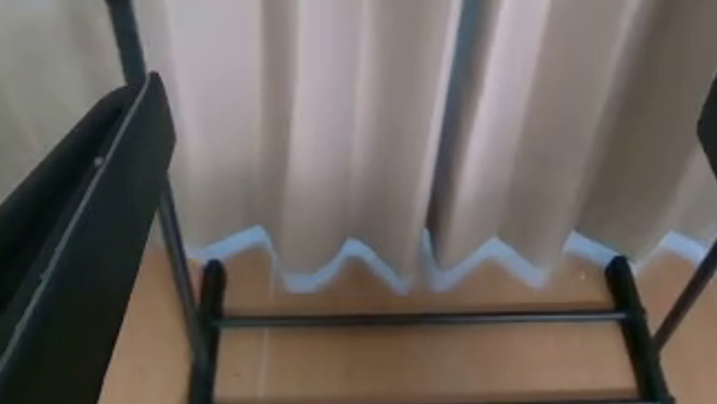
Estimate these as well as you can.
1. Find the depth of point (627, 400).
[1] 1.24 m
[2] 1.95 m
[1]
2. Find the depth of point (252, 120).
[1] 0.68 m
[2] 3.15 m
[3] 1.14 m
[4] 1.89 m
[3]
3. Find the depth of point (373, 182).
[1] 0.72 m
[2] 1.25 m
[2]
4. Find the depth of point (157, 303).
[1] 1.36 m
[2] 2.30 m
[1]
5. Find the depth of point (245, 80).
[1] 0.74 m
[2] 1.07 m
[2]
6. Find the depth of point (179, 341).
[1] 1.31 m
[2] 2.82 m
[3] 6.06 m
[1]
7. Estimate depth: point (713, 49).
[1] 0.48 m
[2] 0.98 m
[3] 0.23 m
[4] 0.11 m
[2]
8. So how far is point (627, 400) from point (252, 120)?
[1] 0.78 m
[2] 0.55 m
[1]
